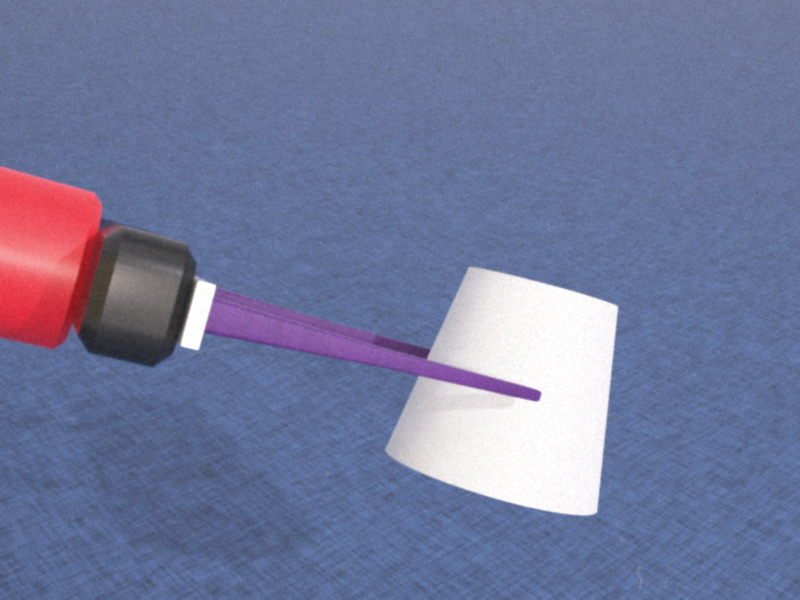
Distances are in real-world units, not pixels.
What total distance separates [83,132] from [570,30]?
106.9 centimetres

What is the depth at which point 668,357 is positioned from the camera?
79.5cm

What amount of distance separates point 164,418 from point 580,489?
0.369m

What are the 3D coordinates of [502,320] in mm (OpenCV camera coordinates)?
(38, 8, 389)

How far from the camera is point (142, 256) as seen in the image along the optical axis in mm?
306

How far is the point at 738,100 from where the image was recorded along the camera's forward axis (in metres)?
1.549

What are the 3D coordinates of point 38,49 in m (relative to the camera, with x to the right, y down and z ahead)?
(-0.568, -0.393, 1.647)

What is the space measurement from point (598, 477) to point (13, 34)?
1599 mm

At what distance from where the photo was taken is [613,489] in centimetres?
63.5

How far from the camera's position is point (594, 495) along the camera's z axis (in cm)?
39.9

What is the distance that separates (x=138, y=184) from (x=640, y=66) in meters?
0.962

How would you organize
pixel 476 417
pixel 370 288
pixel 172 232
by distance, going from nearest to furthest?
pixel 476 417
pixel 370 288
pixel 172 232

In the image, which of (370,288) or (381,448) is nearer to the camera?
(381,448)

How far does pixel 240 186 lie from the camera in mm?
1104

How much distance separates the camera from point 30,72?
151.0 centimetres

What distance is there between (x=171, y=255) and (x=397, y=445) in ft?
0.441

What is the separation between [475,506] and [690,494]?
133 millimetres

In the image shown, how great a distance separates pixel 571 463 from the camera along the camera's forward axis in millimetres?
386

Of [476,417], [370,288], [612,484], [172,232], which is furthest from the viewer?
[172,232]

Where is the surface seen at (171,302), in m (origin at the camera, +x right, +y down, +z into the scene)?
(-0.067, 0.001, 0.309)

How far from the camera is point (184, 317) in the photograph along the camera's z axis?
1.030 feet
